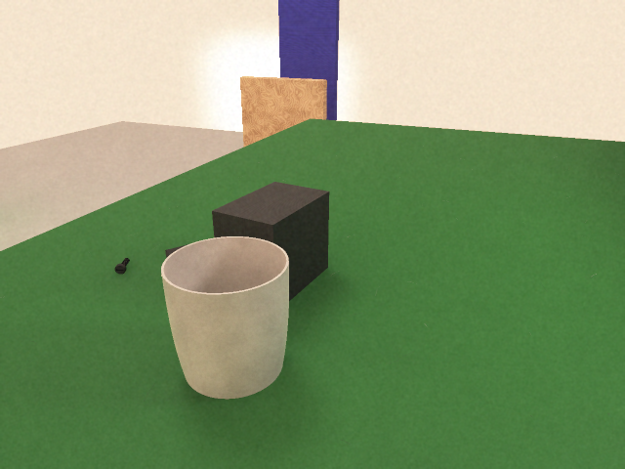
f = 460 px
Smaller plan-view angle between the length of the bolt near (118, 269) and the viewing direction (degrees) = 2
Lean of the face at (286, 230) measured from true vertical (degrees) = 0
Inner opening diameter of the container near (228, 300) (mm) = 87
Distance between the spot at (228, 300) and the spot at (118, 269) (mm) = 259
